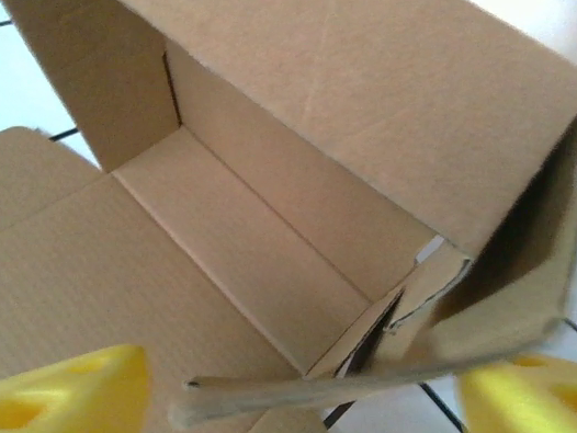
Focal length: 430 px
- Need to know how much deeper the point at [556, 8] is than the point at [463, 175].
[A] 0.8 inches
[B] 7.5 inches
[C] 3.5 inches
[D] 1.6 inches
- [B]
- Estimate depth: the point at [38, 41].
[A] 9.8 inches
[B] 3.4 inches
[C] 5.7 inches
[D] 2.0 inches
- [C]
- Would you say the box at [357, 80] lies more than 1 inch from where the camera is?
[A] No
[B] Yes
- [B]
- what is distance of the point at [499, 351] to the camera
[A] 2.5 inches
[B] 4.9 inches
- [A]
